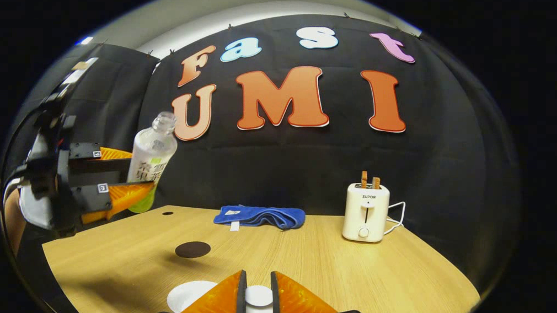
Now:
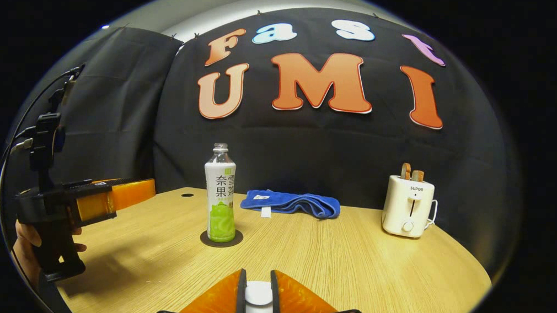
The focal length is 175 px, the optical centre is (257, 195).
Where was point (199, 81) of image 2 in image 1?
[173, 102]
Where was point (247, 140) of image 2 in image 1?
[216, 160]
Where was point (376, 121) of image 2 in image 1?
[335, 132]
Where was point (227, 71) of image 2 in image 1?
[197, 92]
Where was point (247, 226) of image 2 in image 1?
[217, 240]
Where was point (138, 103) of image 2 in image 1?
[119, 126]
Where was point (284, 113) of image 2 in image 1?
[248, 133]
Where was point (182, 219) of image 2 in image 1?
[163, 235]
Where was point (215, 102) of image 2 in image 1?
[188, 124]
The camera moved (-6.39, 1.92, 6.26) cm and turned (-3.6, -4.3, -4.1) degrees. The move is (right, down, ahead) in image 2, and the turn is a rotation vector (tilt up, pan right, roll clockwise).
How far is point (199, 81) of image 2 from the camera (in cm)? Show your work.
In image 1: (173, 102)
Lens distortion: too large to triangulate
Depth ≈ 64.4 cm
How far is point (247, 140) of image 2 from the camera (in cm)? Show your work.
In image 1: (216, 160)
Lens distortion: too large to triangulate
Depth ≈ 65.0 cm
